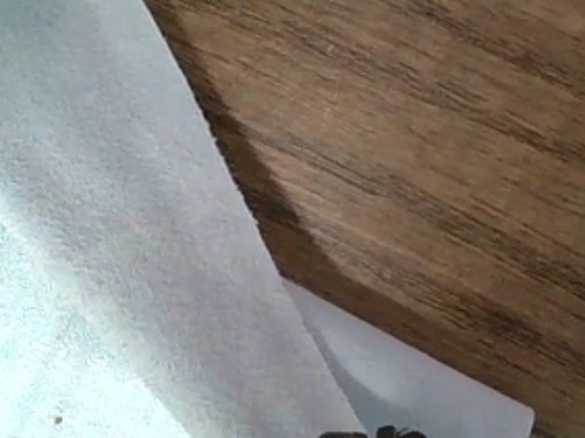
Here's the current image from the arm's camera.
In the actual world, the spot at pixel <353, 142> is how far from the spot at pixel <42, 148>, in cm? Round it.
4
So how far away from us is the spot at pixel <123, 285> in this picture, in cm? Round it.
12
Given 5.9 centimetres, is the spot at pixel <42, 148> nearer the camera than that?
No
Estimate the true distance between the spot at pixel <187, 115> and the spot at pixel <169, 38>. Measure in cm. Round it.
1
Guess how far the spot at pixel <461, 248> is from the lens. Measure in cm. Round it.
11
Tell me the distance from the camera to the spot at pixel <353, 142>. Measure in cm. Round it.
11
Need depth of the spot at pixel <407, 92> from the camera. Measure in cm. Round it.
11
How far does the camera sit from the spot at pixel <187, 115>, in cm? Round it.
12
